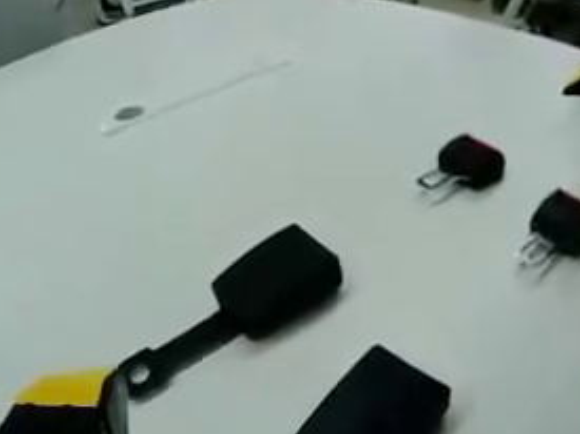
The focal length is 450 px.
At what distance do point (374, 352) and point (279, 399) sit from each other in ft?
0.200

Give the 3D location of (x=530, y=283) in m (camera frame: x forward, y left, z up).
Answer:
(0.276, -0.164, -0.050)

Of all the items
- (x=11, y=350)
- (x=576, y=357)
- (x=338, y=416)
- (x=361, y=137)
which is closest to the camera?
(x=338, y=416)

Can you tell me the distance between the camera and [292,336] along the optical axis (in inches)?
10.66

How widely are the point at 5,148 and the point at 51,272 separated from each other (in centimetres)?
29.2

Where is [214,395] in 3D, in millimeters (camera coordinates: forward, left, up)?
(242, 46, -103)

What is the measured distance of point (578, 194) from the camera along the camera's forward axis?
1.117 feet

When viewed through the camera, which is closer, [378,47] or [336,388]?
[336,388]

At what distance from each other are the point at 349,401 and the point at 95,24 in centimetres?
321.6

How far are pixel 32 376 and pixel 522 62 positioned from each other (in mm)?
726

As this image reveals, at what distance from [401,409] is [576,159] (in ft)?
1.105

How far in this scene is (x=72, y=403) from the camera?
0.087m

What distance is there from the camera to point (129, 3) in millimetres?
2535

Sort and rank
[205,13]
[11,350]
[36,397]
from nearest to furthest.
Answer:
[36,397]
[11,350]
[205,13]

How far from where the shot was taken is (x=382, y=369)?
21.2cm

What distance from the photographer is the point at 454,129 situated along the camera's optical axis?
447 mm

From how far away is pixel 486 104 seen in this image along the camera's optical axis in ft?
1.604

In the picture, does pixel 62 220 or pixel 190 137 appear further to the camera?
pixel 190 137

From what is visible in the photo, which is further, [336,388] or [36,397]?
[336,388]

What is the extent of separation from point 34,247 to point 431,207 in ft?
1.133

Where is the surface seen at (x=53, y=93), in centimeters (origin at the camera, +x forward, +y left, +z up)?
(64.8, 39.8, 18.8)

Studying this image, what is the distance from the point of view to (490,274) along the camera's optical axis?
287 mm

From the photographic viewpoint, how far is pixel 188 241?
34.6 cm
